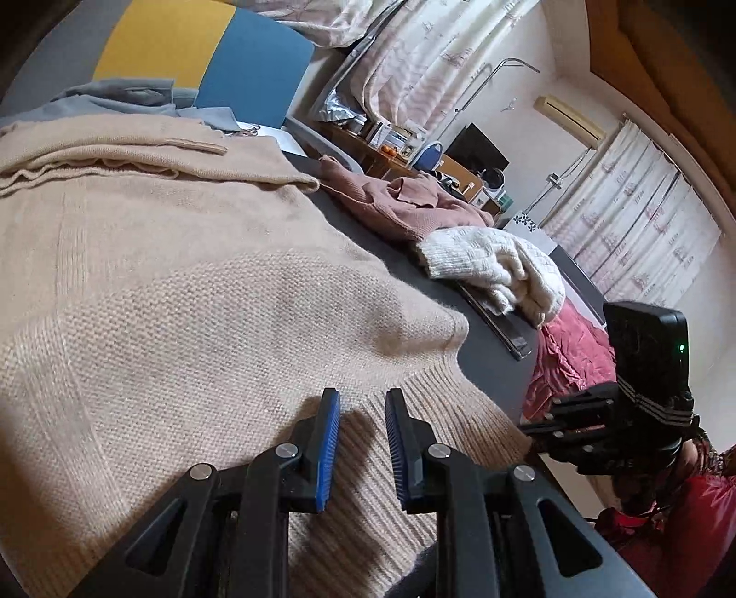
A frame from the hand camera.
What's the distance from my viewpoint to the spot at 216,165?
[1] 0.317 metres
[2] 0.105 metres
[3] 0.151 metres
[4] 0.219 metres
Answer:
[4] 0.219 metres
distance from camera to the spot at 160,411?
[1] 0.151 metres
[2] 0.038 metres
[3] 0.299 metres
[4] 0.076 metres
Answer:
[4] 0.076 metres
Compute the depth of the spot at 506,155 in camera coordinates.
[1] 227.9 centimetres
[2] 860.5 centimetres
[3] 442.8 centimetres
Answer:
[1] 227.9 centimetres
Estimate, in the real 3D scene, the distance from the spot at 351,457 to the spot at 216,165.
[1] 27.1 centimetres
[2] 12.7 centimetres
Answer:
[1] 27.1 centimetres
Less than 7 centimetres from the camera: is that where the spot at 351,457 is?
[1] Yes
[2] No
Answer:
[2] No
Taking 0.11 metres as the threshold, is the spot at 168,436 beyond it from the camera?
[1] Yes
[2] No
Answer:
[2] No
